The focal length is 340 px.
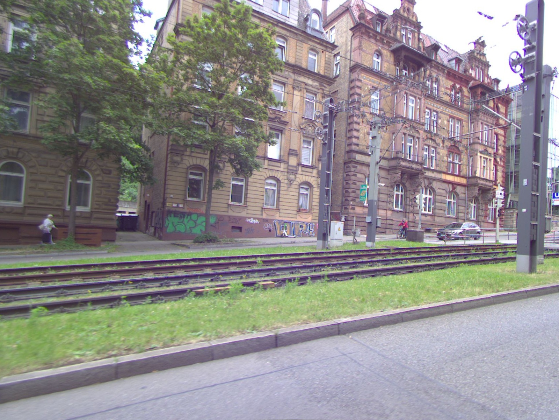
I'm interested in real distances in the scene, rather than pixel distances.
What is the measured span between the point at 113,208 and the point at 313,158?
14.9 metres

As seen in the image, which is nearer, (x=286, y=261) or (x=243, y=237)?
(x=286, y=261)

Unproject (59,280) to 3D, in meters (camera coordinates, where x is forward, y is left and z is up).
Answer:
(7.84, 4.87, -1.50)

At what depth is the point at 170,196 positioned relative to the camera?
22.2m

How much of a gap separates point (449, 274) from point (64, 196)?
19792 millimetres

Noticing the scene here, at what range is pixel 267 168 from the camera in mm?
25590

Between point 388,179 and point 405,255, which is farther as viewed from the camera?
point 388,179

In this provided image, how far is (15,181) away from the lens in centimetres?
1856

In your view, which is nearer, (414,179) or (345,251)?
(345,251)

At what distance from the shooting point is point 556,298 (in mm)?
6089

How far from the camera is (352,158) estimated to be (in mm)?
29659

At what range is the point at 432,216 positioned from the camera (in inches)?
1394

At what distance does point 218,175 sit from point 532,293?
784 inches

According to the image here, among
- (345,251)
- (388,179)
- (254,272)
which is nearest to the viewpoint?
(254,272)

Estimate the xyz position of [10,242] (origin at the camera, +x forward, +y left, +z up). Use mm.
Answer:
(18228, 13760, -1613)

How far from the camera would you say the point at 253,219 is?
24895 millimetres

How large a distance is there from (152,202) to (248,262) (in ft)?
58.6

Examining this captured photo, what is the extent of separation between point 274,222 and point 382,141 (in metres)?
13.6

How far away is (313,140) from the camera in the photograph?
27.7 m

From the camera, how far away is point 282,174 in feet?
86.2

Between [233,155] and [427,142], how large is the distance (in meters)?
23.5

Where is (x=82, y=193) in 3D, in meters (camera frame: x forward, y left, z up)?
(20.05, 11.13, 0.89)

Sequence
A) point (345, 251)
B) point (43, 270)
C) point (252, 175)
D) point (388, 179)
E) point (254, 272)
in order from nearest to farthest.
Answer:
point (254, 272) < point (43, 270) < point (345, 251) < point (252, 175) < point (388, 179)
